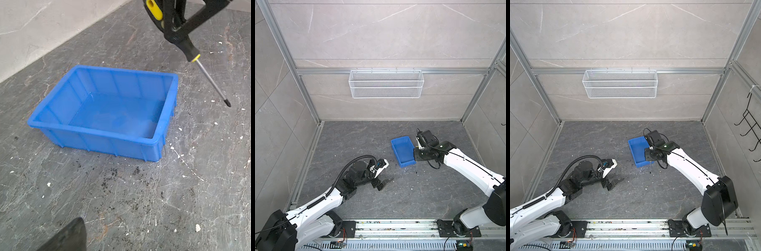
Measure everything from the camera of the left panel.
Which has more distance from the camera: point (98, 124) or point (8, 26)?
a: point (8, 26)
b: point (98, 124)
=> a
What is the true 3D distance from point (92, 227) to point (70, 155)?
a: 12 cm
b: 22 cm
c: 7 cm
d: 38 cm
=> a
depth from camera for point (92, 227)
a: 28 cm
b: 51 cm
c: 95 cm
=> a
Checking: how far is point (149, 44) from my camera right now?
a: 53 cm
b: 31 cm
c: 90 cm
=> a
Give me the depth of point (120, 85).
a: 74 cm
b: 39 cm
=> b
